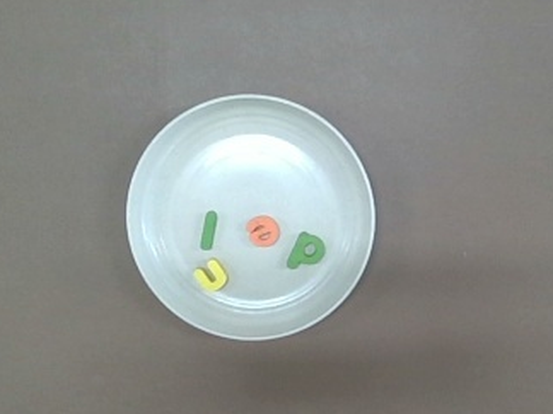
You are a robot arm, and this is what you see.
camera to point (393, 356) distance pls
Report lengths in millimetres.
approximately 556 millimetres
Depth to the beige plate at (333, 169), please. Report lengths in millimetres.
approximately 541 millimetres
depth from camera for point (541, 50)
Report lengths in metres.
approximately 0.528 metres
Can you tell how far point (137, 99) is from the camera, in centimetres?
approximately 55.3 centimetres
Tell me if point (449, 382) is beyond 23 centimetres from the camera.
yes
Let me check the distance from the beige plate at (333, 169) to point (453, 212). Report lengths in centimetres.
approximately 10.6 centimetres
